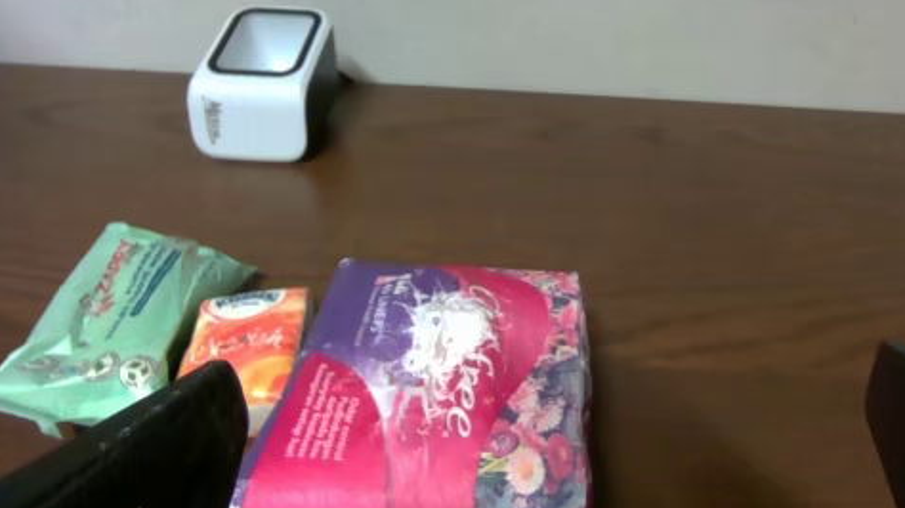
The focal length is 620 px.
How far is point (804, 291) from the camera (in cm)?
37.5
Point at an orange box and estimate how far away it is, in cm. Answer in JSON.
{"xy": [249, 325], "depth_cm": 28.8}
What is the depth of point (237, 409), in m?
0.09
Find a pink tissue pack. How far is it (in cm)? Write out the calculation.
Pixel: (422, 436)
Opposite edges: (285, 394), (589, 394)
Size in pixels = 589 - 285 = 304 px
Physical size ~ 11.2 cm
Depth = focal length * physical size / size in pixels = 620 * 11.2 / 304 = 22.8 cm
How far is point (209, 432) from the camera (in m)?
0.08
